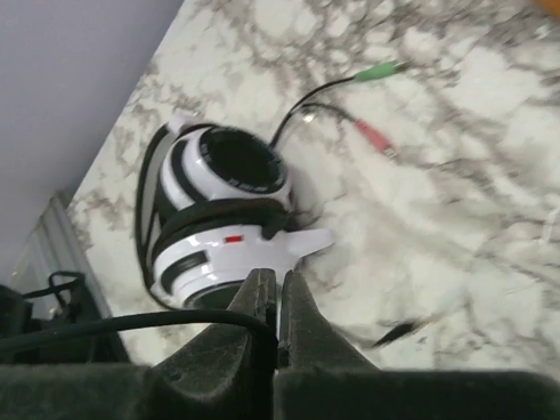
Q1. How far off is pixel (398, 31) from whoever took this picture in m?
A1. 0.367

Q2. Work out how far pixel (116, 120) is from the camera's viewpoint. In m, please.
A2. 0.658

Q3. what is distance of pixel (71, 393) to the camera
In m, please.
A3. 0.033

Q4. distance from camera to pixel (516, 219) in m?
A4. 0.266

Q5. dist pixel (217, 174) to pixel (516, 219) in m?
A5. 0.182

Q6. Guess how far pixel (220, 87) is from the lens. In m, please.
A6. 0.511

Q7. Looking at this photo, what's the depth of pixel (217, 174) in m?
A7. 0.324

